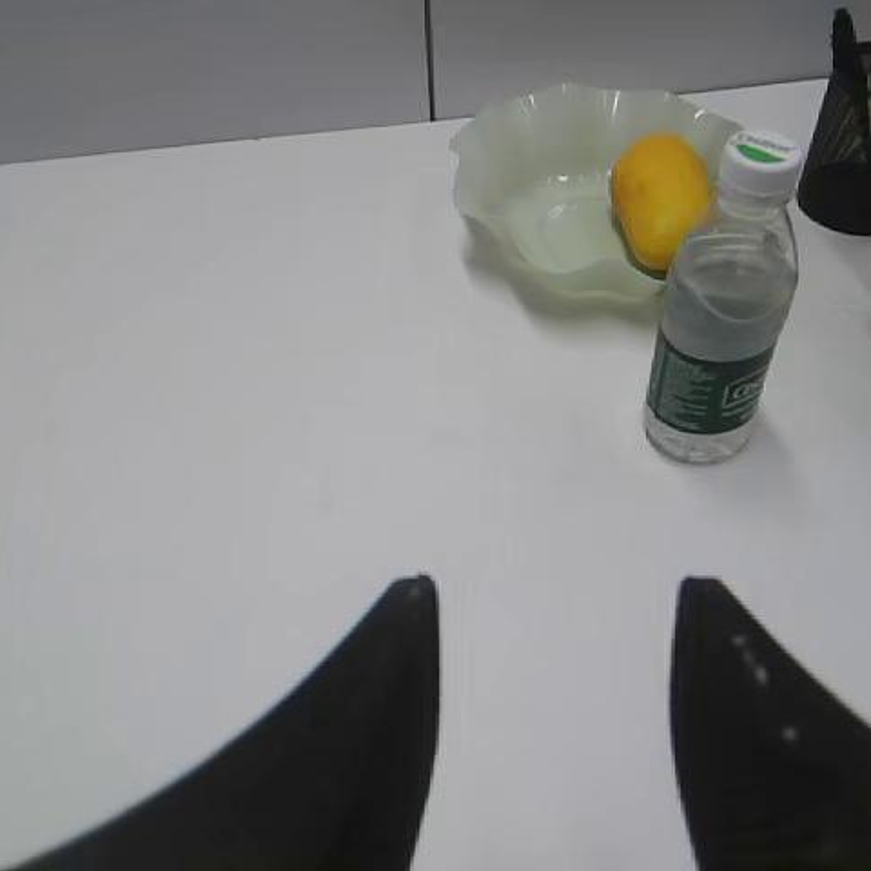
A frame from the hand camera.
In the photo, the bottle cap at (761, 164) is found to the right of the gripper.
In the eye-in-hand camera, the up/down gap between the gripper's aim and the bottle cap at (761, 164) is 3.7 cm up.
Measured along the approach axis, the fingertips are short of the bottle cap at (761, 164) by 26.6 cm.
